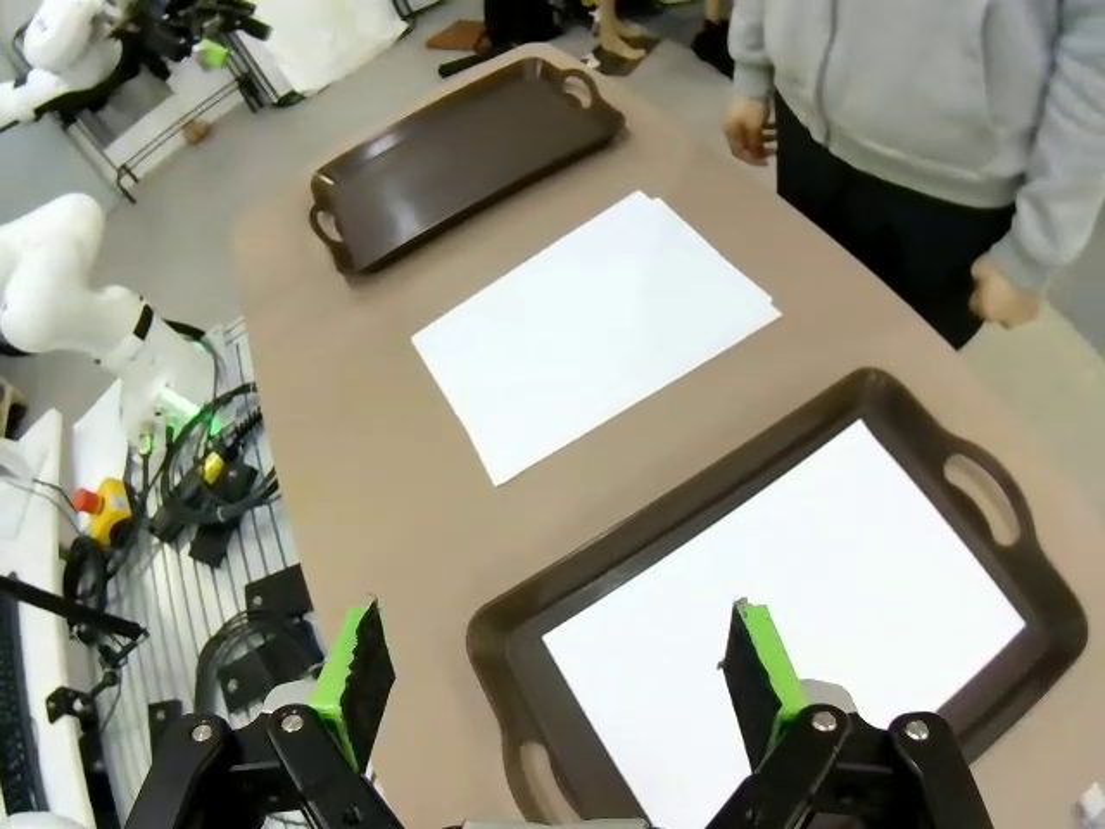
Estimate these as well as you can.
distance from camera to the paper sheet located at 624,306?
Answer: 578 mm
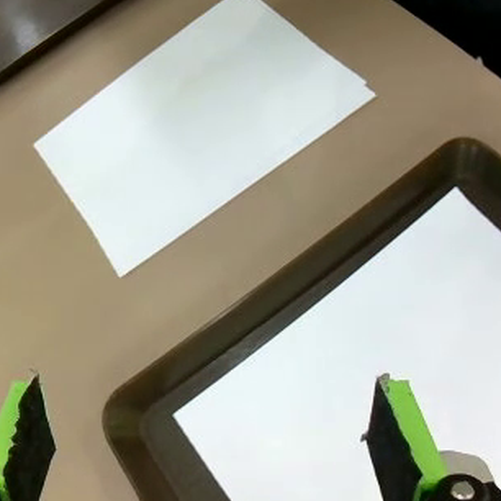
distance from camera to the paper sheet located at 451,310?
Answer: 426 mm
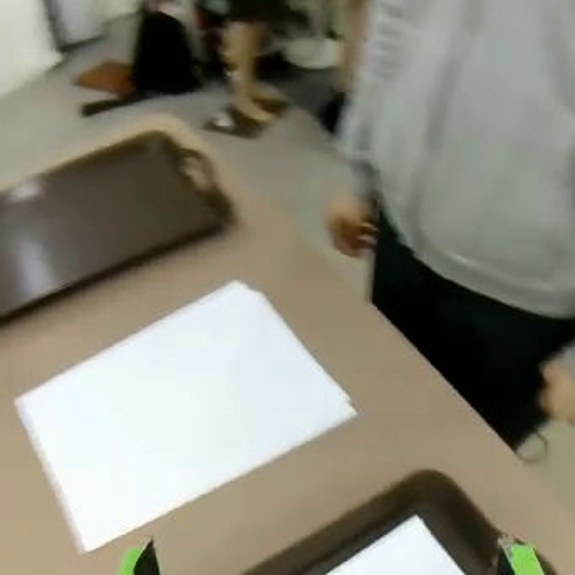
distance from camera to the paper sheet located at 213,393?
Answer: 620 mm
